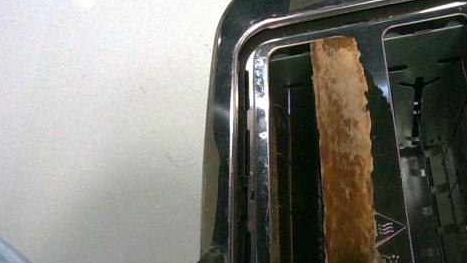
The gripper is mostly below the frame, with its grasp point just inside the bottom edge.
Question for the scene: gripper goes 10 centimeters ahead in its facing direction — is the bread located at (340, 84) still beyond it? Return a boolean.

False

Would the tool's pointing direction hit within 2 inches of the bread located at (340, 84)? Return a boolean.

True

